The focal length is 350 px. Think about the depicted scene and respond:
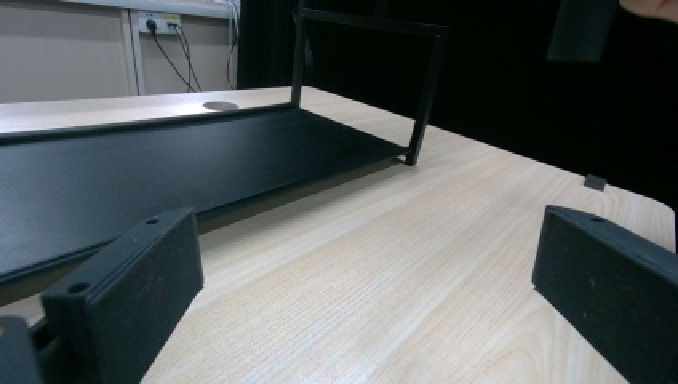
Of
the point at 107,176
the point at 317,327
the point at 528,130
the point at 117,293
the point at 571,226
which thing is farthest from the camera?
the point at 528,130

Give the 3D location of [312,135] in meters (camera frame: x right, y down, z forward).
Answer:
(-0.030, -0.066, 0.399)

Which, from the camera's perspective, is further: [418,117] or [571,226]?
[418,117]

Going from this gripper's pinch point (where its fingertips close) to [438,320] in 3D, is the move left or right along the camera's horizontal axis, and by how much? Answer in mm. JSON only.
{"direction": "right", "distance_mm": 46}

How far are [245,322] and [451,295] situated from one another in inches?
4.80

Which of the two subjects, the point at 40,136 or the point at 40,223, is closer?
the point at 40,223

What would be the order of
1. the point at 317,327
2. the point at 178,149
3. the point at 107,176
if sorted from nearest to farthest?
the point at 317,327 < the point at 107,176 < the point at 178,149

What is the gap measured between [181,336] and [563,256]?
163mm

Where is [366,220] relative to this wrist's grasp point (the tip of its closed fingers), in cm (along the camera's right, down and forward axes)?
(1.4, 1.5, 17.2)

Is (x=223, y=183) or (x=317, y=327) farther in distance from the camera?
(x=223, y=183)

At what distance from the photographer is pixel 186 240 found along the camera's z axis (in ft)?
0.288

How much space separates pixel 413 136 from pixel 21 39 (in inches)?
59.50

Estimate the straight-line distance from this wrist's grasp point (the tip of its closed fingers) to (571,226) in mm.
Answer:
56

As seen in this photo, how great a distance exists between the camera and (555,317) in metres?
0.203

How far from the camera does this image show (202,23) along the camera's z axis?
1628 mm

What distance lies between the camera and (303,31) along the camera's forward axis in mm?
436

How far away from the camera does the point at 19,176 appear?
241 mm

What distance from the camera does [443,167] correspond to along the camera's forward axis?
1.318 feet

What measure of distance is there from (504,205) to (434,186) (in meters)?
0.068

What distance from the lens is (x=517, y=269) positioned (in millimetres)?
242

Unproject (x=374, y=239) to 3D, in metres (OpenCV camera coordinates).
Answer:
(0.027, 0.035, 0.261)

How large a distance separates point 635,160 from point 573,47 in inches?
28.58

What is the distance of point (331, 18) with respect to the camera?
40.9 centimetres

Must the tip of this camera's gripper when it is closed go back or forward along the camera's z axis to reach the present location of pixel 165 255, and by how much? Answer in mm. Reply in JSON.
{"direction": "back", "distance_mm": 36}

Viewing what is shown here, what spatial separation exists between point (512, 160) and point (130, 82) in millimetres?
1603

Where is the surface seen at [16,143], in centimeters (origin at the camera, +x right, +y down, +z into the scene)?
(-26.5, -4.0, 28.4)

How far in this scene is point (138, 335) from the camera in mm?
67
